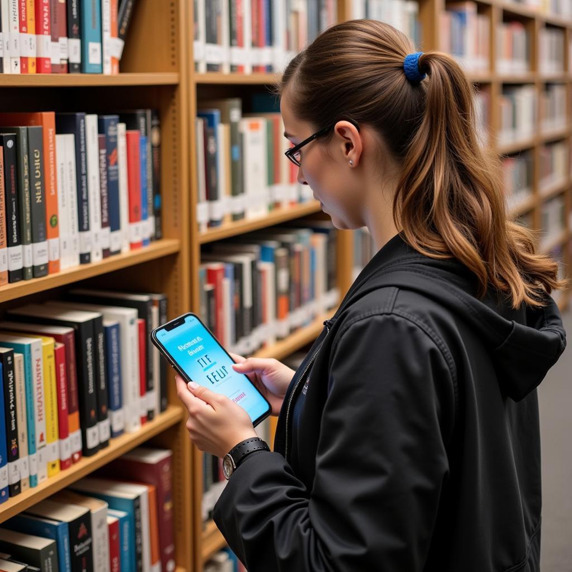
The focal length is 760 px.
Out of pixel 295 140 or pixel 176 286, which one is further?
pixel 176 286

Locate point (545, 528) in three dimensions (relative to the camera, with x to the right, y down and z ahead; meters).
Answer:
(0.91, 0.85, 2.68)

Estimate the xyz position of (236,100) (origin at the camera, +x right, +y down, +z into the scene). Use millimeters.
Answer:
(-132, -489, 2014)

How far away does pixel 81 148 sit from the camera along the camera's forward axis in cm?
147

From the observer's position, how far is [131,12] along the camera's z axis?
5.54 feet

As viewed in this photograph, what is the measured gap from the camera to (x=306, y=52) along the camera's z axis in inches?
43.9

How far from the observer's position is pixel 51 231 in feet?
4.66

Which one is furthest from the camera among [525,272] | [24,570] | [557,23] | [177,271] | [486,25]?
[557,23]

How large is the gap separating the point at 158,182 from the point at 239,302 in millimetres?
453

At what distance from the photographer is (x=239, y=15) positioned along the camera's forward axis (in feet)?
6.48

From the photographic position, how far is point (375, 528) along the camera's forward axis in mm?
832

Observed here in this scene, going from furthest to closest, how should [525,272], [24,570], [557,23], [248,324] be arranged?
1. [557,23]
2. [248,324]
3. [24,570]
4. [525,272]

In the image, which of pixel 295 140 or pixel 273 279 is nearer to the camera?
pixel 295 140

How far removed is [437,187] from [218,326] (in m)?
1.08

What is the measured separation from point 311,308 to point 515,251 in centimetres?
138

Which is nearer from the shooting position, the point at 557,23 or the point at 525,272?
the point at 525,272

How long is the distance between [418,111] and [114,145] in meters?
0.76

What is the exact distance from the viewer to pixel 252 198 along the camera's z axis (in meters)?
2.09

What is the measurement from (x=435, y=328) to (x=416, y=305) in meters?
0.03

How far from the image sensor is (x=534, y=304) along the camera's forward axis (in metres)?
1.05

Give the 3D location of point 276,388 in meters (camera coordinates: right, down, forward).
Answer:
(-0.02, 0.18, 1.36)

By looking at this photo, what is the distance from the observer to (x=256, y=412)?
134 centimetres

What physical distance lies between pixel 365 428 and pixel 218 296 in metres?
1.16
